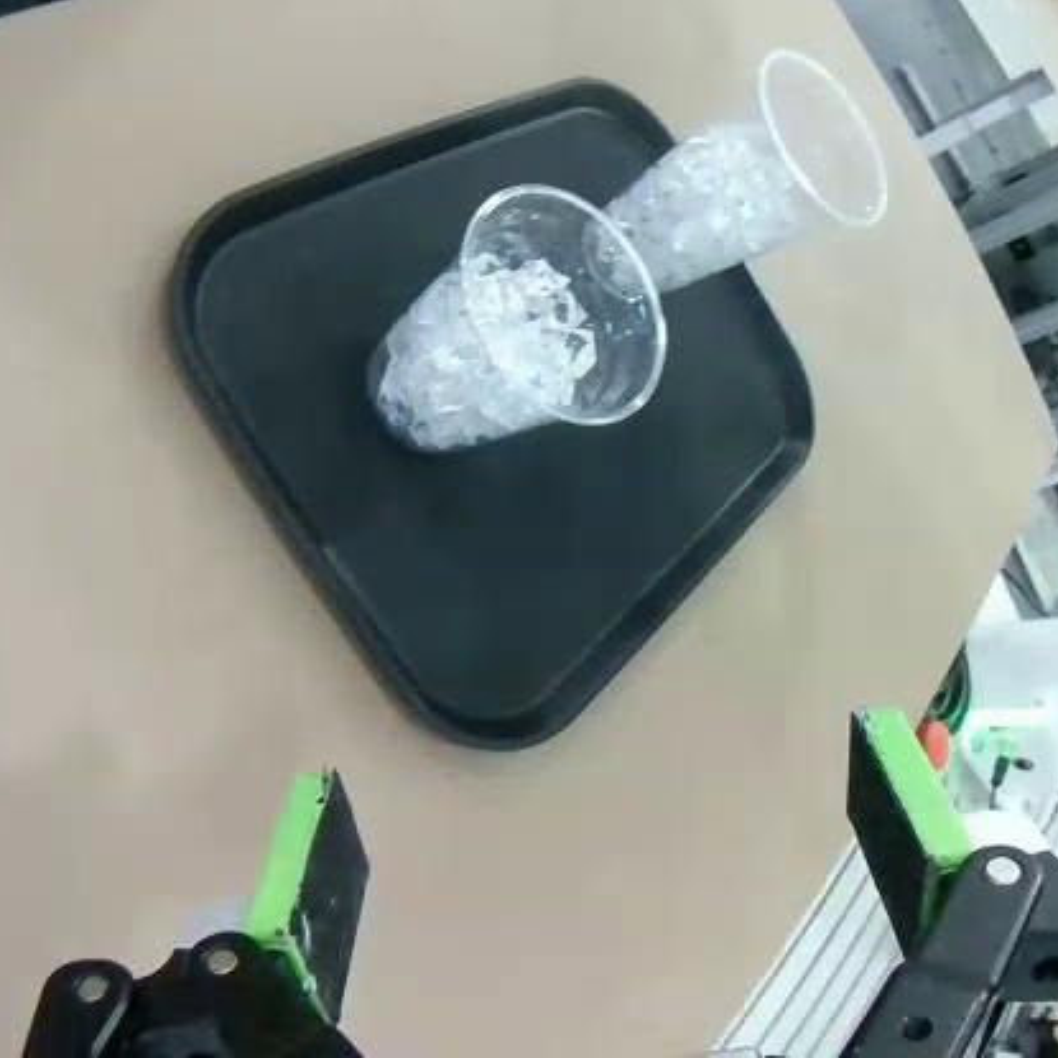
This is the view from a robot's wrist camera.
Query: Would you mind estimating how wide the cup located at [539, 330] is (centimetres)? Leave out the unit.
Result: 11.0
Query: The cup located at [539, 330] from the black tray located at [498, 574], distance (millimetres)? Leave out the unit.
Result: 118
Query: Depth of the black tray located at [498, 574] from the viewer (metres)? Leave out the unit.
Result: 0.410
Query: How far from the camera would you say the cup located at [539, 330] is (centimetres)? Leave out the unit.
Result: 34.9
